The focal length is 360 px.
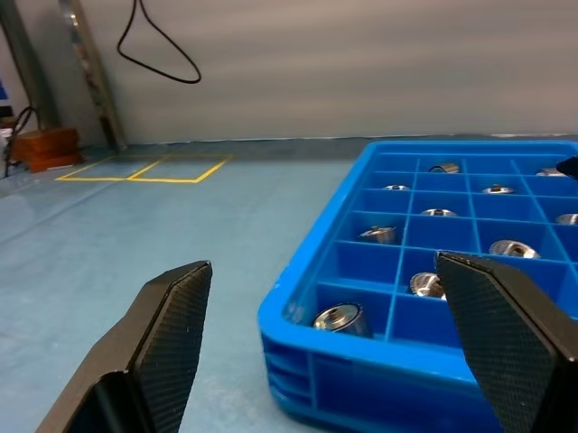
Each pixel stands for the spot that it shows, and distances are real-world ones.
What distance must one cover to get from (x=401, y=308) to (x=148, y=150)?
772 mm

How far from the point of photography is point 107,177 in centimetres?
71.2

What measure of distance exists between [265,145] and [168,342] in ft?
2.35

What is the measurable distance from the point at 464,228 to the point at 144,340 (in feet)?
0.88

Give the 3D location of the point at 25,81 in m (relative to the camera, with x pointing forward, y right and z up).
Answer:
(0.838, -0.629, 0.331)

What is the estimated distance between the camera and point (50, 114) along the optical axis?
895 mm

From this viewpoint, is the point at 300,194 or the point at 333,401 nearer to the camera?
the point at 333,401

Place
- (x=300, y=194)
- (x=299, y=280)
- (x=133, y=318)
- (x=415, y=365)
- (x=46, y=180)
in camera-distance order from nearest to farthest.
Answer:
(x=133, y=318) < (x=415, y=365) < (x=299, y=280) < (x=300, y=194) < (x=46, y=180)

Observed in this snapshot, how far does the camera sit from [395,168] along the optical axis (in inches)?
16.91

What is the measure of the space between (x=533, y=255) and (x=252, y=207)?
1.112 ft

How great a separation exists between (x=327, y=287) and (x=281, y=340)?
0.214 feet

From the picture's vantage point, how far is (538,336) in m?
0.06

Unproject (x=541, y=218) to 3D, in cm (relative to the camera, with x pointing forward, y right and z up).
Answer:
(27.1, 19.3, 0.1)

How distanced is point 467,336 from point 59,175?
2.815 feet

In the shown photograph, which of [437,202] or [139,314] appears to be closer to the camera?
[139,314]

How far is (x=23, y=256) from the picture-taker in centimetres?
44.4

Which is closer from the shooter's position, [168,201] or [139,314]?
[139,314]

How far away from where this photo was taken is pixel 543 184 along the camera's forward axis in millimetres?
324

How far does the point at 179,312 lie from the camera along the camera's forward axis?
0.08m

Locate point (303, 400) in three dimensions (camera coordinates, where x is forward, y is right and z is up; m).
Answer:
(0.186, 0.007, -0.095)

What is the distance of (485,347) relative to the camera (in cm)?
8.1

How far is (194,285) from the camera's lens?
0.302 feet

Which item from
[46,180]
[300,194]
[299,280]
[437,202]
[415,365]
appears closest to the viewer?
[415,365]
